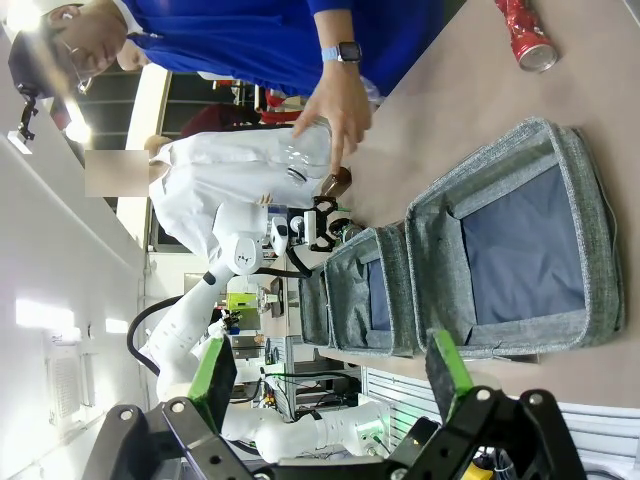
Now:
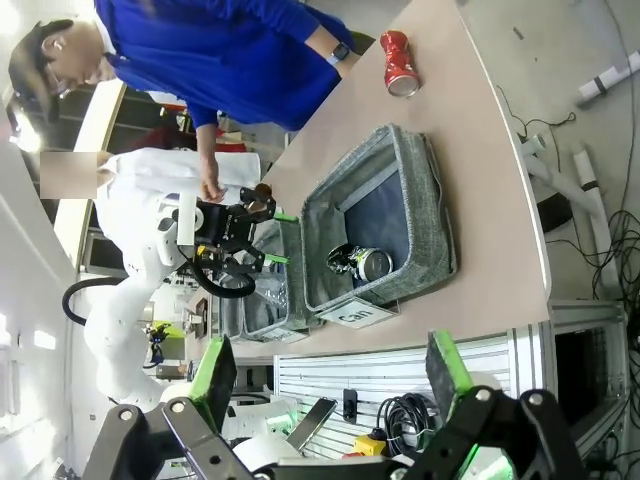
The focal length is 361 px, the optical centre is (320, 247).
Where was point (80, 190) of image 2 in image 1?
[132, 188]
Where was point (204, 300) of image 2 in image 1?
[278, 279]
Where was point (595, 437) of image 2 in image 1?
out of view
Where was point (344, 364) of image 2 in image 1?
hidden
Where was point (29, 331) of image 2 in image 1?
[100, 320]
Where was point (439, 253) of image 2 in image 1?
[611, 313]
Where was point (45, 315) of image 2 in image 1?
[116, 301]
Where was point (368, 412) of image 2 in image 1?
hidden
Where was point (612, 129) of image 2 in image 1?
out of view
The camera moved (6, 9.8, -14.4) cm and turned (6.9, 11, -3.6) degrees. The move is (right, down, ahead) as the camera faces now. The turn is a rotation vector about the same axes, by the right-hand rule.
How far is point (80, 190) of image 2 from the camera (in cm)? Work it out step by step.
Match in image 1: (132, 188)
Lens distortion: too large to triangulate
Depth ≈ 118.0 cm
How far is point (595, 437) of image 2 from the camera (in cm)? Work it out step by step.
Match in image 1: out of view, so can't triangulate
Depth ≈ 47.9 cm
